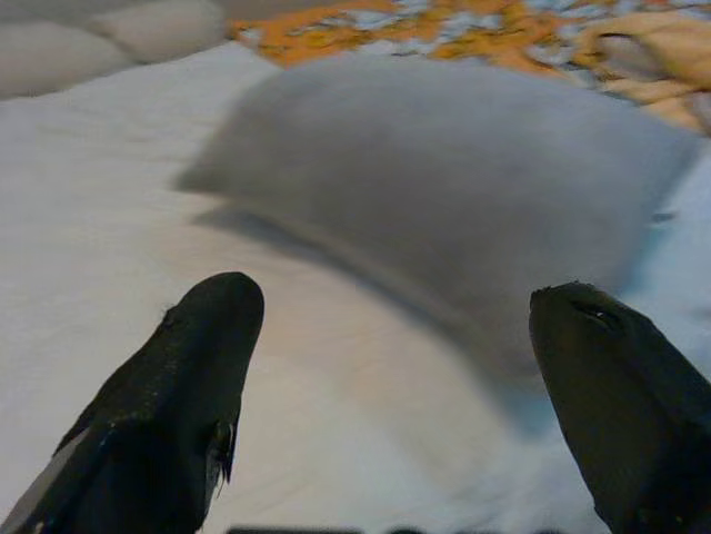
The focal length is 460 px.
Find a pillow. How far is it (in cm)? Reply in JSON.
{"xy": [46, 56], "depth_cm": 94.0}
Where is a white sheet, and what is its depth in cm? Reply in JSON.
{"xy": [369, 433], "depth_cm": 30.5}
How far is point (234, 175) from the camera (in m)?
0.42
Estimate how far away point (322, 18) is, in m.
1.15
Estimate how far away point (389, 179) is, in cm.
31.7
